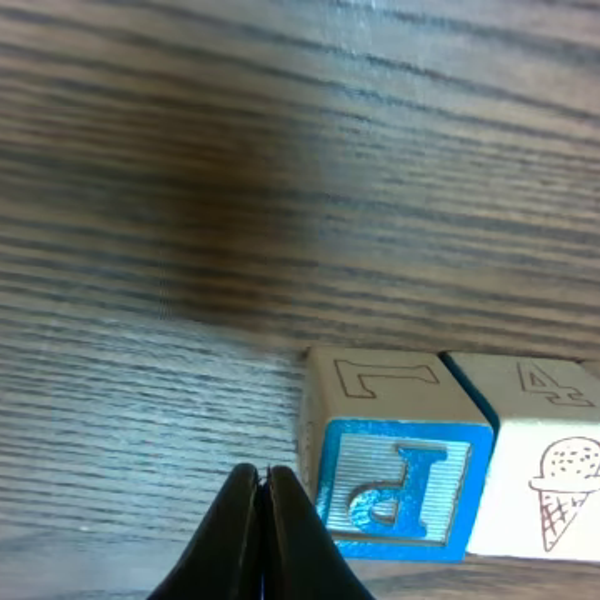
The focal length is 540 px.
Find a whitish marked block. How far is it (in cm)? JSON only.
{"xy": [577, 442], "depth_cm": 9.4}
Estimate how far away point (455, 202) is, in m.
0.11
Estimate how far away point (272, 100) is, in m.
0.10
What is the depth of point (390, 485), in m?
0.10
